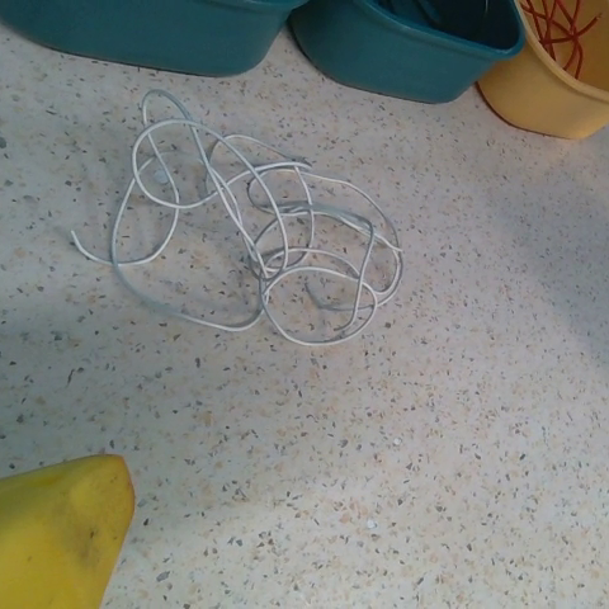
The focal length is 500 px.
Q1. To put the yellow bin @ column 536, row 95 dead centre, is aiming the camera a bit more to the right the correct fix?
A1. Yes.

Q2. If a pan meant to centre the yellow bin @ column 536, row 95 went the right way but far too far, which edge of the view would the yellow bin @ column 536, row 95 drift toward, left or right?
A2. Left.

